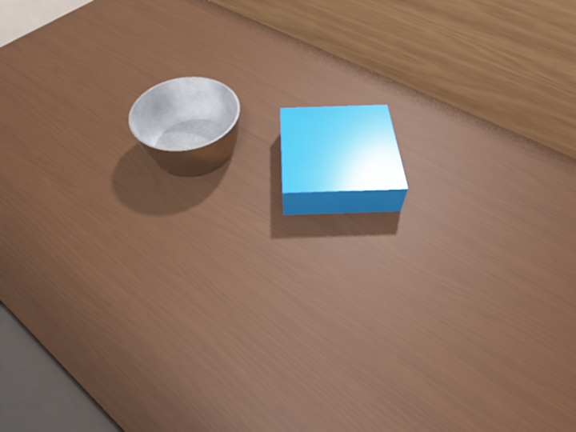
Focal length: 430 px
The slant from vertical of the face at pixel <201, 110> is 17 deg.
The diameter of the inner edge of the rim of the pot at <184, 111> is 18.0 cm.
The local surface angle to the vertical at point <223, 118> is 17 deg.
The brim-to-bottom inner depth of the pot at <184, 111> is 8.2 cm.
